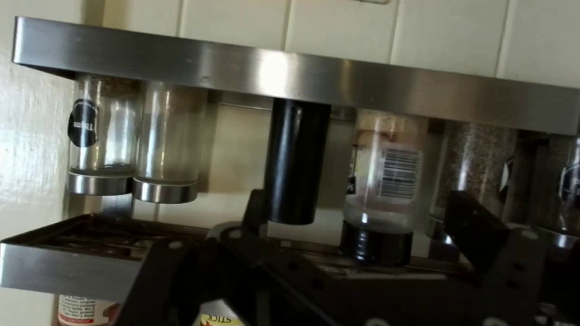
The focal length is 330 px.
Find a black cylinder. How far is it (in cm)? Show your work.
Location: (296, 158)
Opposite edges: (266, 159), (321, 166)
Size in pixels = √((321 - 266)² + (166 - 159)²) = 55 px
Actual size ≈ 3.8 cm
Distance from the camera = focal length × actual size / size in pixels = 330 × 3.8 / 55 = 22.8 cm
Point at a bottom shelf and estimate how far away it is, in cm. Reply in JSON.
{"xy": [72, 269], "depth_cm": 18.7}
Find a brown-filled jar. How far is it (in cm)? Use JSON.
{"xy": [473, 167], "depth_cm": 20.8}
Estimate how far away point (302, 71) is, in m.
0.18
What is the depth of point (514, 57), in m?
0.26
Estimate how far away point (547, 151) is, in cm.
24.7
